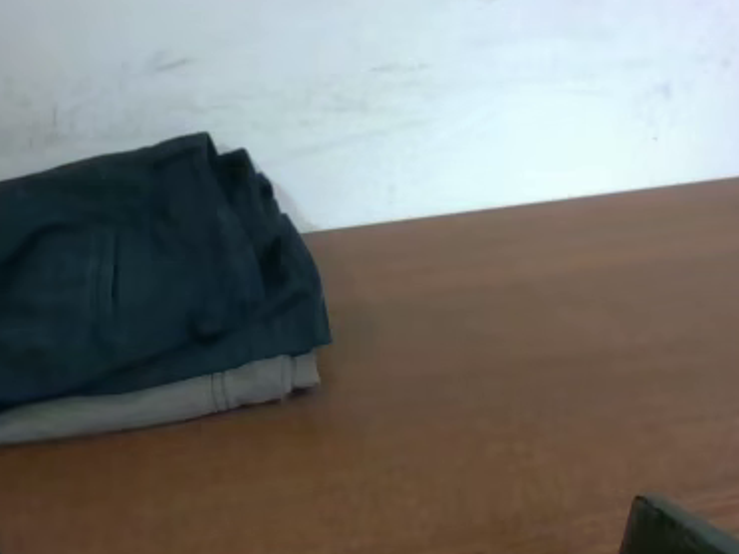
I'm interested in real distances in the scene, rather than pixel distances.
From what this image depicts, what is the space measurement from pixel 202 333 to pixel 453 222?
32.3 cm

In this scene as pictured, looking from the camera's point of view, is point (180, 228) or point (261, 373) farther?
point (180, 228)

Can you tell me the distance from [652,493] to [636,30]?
443mm

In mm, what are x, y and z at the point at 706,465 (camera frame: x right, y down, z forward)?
(173, 98, 344)

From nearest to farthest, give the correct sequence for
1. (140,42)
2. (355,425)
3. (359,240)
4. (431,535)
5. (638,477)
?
1. (431,535)
2. (638,477)
3. (355,425)
4. (140,42)
5. (359,240)

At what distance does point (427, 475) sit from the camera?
0.344 meters

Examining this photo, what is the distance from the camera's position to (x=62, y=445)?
373 millimetres

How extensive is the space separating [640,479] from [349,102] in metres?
0.392

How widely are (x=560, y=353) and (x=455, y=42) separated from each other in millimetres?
297

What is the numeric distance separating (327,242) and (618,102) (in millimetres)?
305

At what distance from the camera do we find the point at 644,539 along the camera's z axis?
9.1cm

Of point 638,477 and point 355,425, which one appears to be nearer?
point 638,477

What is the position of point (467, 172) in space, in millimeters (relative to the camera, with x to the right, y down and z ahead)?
(93, -101, 641)

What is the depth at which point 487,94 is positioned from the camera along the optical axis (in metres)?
0.609

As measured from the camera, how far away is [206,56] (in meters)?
0.544

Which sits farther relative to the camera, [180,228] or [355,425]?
[180,228]

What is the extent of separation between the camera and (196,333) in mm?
391

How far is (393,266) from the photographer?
565 millimetres

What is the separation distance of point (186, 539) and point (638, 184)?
0.569 metres

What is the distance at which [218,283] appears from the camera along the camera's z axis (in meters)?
0.413

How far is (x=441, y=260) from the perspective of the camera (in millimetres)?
568

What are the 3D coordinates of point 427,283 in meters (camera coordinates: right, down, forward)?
(0.046, 0.006, 0.532)

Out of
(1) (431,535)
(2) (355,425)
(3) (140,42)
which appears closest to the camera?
(1) (431,535)
